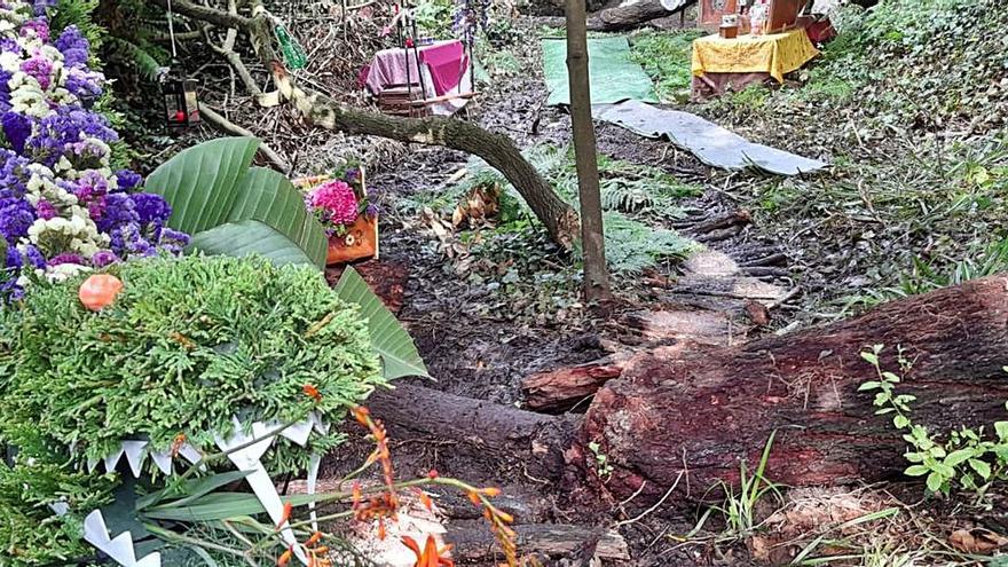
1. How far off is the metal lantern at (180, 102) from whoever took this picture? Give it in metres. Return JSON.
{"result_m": 4.42}
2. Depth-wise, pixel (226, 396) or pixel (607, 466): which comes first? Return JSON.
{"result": "pixel (226, 396)"}
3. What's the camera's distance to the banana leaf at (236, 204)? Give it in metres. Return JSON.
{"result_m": 2.63}
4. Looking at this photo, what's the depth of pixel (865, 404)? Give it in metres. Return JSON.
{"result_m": 2.60}
